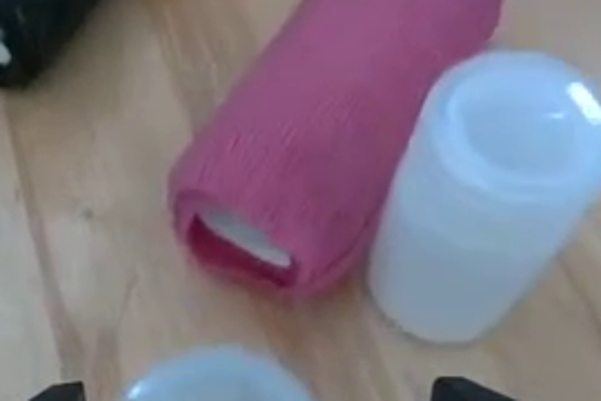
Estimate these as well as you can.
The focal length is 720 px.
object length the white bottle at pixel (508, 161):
63 mm
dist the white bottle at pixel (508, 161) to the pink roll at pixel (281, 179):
44 mm
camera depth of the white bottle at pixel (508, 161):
117 mm
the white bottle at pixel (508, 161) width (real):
32 mm
